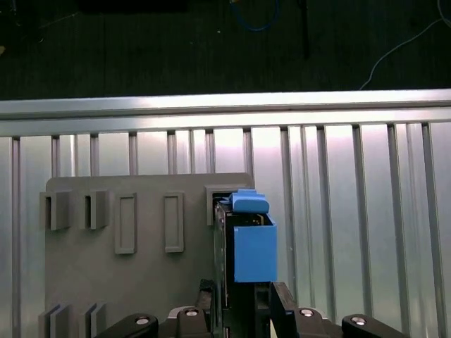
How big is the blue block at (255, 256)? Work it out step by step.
Real size ≈ 2.5 cm
Edge pixels: (255, 226), (255, 282)
Apparent size = 282 − 226 = 56 px
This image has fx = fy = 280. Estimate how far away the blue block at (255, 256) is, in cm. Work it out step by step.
Distance from the camera = focal length × real size / apparent size = 280 × 2.5 / 56 = 12.5 cm
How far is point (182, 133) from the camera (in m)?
0.291
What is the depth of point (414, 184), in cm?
30.2
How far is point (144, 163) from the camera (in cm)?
28.6
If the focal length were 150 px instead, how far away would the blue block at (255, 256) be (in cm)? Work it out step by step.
Distance from the camera = focal length × real size / apparent size = 150 × 2.5 / 56 = 6.7 cm
